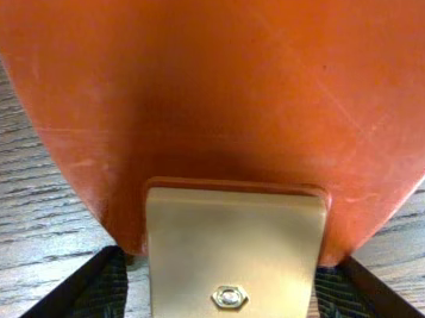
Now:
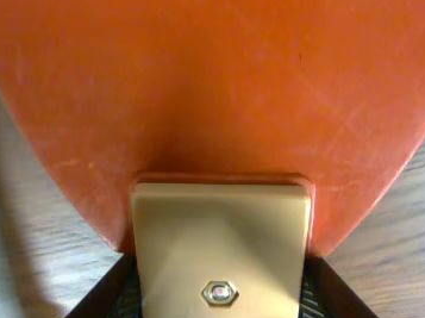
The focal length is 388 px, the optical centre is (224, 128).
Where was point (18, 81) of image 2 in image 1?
moved
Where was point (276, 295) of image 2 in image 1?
moved
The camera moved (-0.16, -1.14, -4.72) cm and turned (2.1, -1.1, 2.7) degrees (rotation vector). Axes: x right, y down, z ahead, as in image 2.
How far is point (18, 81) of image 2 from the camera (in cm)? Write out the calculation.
In image 1: it moved, so can't triangulate
Depth by eye ≈ 8.1 cm
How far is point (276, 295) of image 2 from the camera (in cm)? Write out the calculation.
In image 1: it moved, so can't triangulate
Depth by eye ≈ 8.3 cm
